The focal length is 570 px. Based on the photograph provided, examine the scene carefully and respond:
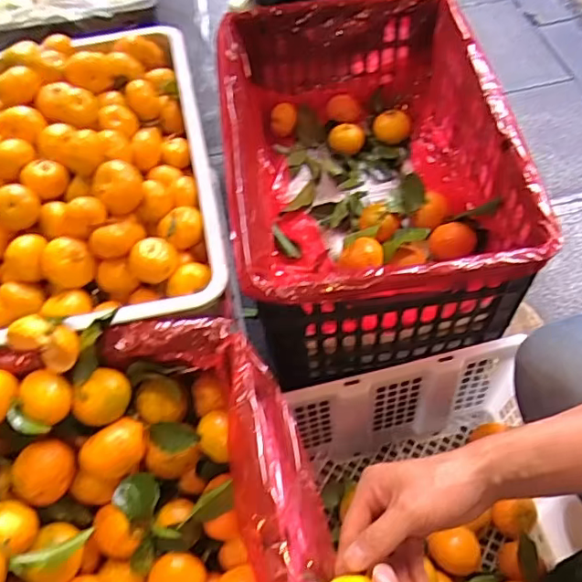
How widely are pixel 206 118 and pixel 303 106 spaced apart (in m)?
0.217

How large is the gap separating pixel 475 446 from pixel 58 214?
1.589ft

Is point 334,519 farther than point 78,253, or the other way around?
point 334,519

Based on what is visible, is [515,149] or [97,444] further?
[515,149]

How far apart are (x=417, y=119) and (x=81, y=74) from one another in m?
0.517

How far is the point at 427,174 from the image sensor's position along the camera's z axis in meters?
0.877

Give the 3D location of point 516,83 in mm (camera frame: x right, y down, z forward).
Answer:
(492, -449, 1226)

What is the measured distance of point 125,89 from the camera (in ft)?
2.424

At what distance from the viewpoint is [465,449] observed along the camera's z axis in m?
0.422

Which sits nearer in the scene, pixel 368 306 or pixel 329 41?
pixel 368 306

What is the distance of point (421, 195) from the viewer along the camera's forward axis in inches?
31.30

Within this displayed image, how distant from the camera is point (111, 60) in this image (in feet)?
2.448

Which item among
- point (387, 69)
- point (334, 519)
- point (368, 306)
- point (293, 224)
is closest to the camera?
point (368, 306)

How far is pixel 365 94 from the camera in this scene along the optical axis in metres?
0.976

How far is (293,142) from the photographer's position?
3.133 feet

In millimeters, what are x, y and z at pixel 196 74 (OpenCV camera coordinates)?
(-160, -373, 1007)

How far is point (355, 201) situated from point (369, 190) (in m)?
0.046

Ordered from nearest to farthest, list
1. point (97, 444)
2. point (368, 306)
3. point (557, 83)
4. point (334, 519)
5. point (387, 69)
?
point (97, 444)
point (368, 306)
point (334, 519)
point (387, 69)
point (557, 83)

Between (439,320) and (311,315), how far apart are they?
0.553 feet

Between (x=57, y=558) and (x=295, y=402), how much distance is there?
285mm

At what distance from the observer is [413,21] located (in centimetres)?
88.4

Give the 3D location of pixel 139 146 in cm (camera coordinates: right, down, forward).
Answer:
(-17.8, -17.0, 69.0)

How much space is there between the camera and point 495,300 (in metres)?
0.667
